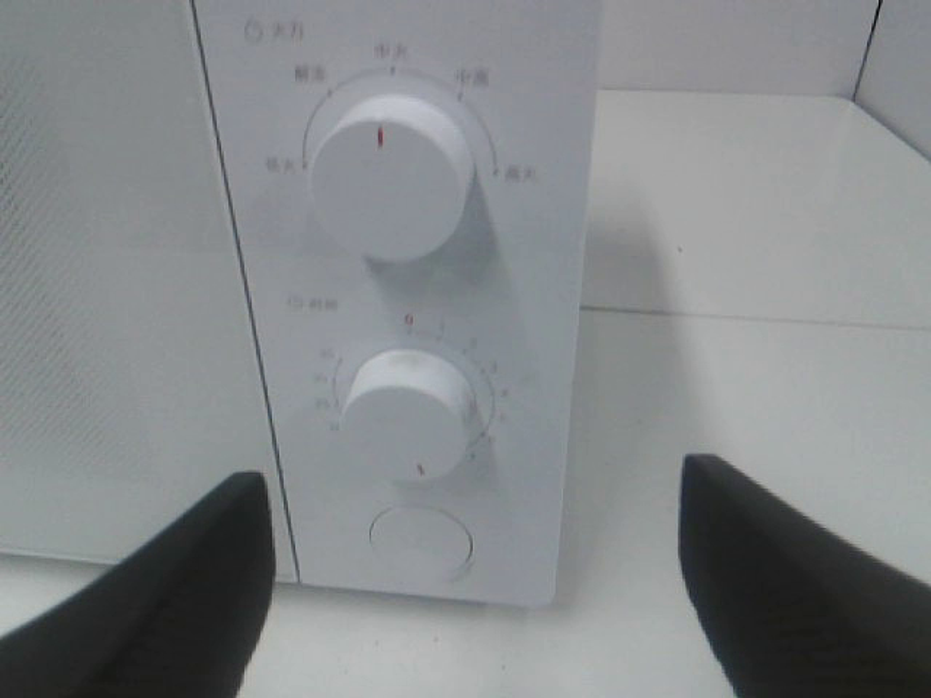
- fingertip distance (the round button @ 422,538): 132 mm
